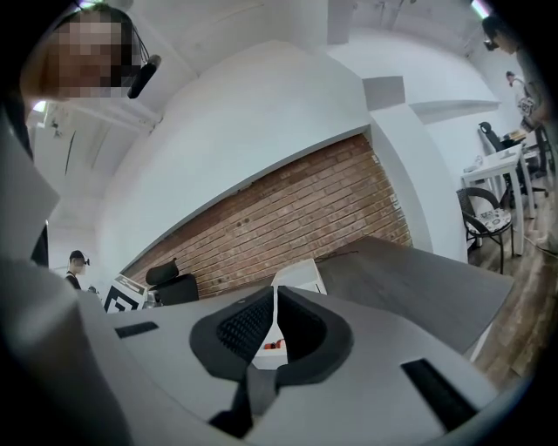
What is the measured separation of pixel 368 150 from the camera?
0.779 meters

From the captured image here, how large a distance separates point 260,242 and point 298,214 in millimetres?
341

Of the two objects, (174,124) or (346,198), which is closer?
(346,198)

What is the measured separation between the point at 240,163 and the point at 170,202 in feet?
2.398

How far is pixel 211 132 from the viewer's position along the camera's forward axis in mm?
857

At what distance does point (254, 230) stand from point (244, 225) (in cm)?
8.6

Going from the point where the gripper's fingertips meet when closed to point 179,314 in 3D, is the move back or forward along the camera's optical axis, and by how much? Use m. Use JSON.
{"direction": "back", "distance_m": 0.055}

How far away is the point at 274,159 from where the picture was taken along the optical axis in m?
0.778

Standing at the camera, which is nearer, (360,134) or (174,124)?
(360,134)

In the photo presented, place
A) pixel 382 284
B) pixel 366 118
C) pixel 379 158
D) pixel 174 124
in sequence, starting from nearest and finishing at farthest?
pixel 382 284
pixel 366 118
pixel 379 158
pixel 174 124

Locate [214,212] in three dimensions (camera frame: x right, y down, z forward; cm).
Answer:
(-51.7, -7.5, 101.5)

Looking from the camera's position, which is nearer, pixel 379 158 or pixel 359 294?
pixel 359 294

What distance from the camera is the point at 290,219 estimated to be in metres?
0.898

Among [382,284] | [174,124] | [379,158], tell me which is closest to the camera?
[382,284]

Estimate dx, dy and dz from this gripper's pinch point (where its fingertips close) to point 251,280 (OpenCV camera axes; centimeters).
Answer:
(-19.9, 41.3, 85.4)

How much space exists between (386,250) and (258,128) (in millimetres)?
1035

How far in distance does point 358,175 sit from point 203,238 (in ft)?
4.308

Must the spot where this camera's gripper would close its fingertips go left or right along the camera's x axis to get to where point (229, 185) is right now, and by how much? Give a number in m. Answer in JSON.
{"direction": "left", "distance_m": 0.318}

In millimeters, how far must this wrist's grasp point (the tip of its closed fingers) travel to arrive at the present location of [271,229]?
819

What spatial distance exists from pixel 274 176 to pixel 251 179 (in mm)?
168

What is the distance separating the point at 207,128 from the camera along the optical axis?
86.5cm

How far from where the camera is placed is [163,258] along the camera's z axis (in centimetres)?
117.2

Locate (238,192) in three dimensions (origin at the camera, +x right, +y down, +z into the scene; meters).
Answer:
(-0.303, -0.217, 0.972)

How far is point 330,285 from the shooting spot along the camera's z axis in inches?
18.66

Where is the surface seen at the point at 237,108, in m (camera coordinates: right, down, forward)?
(-0.315, -0.881, 0.815)

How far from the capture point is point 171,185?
3.103 feet

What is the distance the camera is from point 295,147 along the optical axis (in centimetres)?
75.1
